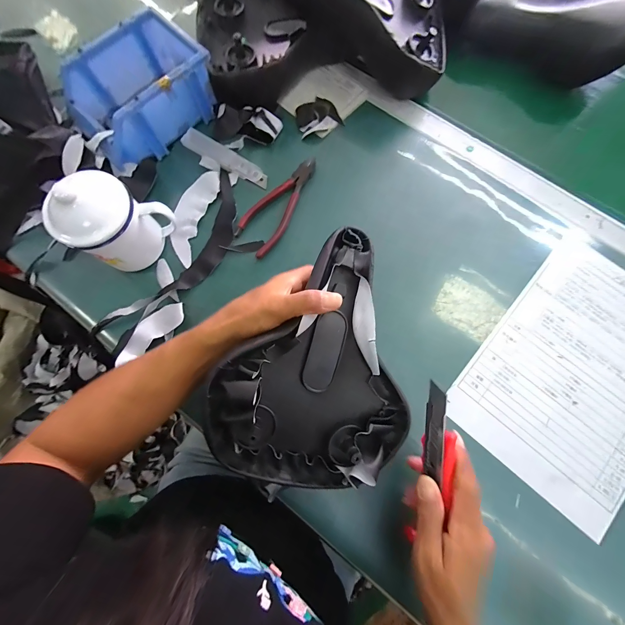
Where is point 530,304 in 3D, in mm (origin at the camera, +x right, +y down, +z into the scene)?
(273, -10, 352)

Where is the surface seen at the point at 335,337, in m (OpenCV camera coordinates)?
(0.022, 0.023, 0.260)

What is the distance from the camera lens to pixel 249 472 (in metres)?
0.258

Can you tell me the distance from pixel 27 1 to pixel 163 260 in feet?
2.637

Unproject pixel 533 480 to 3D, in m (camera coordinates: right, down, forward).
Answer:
(0.243, 0.185, 0.308)

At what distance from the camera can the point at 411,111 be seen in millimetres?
422

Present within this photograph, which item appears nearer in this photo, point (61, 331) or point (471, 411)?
point (471, 411)

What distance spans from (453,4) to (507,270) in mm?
424

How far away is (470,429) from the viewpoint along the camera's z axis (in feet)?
1.046

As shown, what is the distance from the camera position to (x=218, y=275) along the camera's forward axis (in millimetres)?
363

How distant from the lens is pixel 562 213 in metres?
0.380

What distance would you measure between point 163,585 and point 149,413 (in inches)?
5.34

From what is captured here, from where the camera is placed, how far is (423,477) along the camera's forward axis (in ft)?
0.788

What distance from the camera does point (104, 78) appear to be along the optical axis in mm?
379

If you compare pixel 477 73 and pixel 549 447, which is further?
pixel 477 73

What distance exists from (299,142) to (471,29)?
0.345 m

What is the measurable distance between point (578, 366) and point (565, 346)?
26mm

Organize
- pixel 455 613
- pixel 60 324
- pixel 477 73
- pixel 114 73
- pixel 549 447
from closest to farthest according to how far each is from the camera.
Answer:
pixel 455 613 → pixel 549 447 → pixel 114 73 → pixel 477 73 → pixel 60 324

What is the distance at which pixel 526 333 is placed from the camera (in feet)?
1.130

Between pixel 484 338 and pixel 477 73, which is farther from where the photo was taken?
pixel 477 73

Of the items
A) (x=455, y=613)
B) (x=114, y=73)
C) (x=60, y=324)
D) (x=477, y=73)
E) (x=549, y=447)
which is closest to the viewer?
(x=455, y=613)

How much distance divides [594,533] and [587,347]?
0.655ft

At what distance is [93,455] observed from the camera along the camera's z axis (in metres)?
0.249
